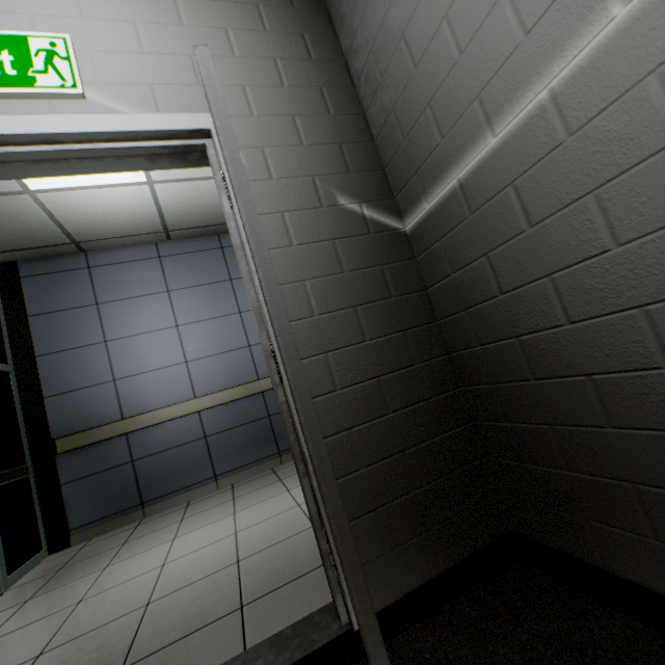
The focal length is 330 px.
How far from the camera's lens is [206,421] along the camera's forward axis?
13.7 ft

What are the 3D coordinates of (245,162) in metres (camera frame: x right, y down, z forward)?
(-0.39, -0.77, 1.51)

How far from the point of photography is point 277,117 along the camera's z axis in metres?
1.61

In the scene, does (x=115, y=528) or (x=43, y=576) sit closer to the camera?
(x=43, y=576)

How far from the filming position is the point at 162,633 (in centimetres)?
155

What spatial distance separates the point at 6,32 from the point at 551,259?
2.17 meters

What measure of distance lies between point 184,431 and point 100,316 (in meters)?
1.75

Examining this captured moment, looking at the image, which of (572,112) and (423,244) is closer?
(572,112)

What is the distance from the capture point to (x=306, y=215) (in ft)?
5.06

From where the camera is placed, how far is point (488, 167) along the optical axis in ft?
3.87

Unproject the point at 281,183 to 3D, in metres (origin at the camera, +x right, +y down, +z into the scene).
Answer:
(-0.24, -0.69, 1.54)

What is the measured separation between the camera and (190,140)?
149 cm

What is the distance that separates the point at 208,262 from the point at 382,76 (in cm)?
363

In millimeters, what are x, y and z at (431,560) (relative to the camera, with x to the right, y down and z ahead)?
(410, 943, 1375)

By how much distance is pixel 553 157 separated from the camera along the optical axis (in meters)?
0.98

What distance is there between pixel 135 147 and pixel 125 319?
3.32 meters

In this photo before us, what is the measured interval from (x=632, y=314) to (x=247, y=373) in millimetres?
4106

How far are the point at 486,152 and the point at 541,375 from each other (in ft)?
2.67

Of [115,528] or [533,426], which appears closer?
[533,426]

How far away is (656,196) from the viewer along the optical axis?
79cm

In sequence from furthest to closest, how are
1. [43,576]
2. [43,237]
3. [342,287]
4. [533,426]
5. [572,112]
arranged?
[43,237] → [43,576] → [342,287] → [533,426] → [572,112]

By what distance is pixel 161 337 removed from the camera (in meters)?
4.24

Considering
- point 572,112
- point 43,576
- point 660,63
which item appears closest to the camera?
point 660,63
